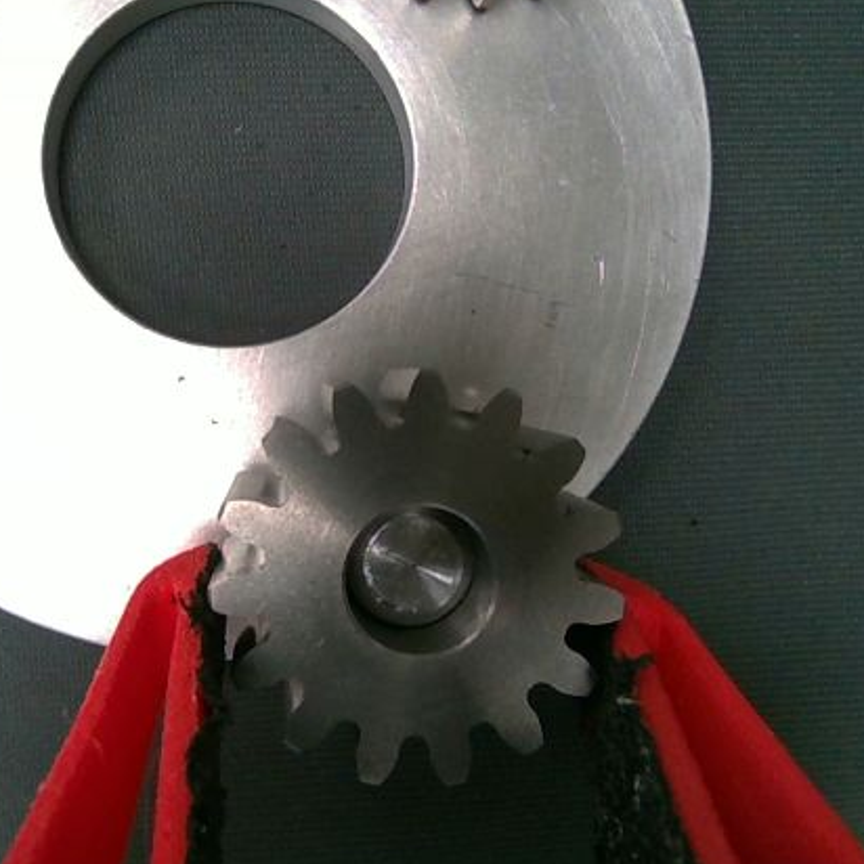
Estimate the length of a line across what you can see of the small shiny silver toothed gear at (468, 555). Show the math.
Real size ≈ 3.7 cm
Opposite edges: (248, 650), (589, 504)
Size in the image = √((589 - 248)² + (650 - 504)²) = 371 px
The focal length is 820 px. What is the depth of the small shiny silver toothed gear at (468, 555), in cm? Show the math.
Depth = focal length × real size / size in the image = 820 × 3.7 / 371 = 8.2 cm
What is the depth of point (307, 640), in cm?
8.0
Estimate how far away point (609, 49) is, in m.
0.11
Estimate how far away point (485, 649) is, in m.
0.08
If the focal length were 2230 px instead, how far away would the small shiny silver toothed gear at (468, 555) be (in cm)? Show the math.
Depth = focal length × real size / size in the image = 2230 × 3.7 / 371 = 22.2 cm
